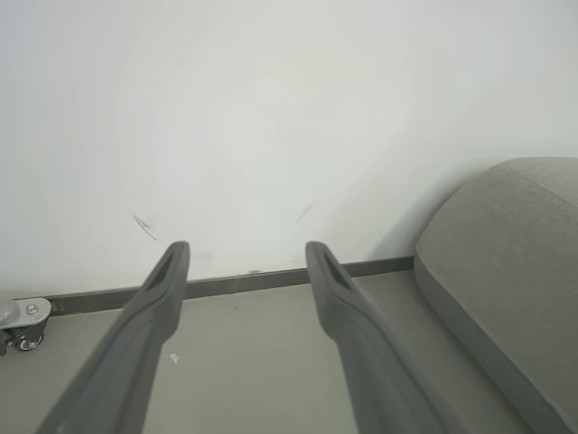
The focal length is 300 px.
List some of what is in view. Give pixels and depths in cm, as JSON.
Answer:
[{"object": "caster wheel", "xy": [20, 340], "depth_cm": 37.5}]

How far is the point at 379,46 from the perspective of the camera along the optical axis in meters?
0.369

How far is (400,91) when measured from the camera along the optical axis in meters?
0.421

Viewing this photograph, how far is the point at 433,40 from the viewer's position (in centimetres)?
38.9

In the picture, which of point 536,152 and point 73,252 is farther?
point 536,152

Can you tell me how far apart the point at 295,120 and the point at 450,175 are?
1.125 feet

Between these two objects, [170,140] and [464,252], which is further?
[464,252]

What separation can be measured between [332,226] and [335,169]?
0.414 ft

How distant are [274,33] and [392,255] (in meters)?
0.531

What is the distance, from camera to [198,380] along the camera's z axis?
43.2cm

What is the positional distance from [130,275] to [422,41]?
542mm

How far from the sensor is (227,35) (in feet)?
0.987

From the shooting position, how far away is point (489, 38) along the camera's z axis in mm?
414

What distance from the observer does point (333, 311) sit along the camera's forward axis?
0.083 metres

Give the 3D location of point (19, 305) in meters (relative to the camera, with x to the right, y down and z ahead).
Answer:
(-0.392, 0.132, 0.380)

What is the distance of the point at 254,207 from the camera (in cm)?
46.4

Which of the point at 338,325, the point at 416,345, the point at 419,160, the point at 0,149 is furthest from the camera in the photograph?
the point at 416,345

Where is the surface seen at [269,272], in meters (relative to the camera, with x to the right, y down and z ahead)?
(-0.038, 0.109, 0.580)
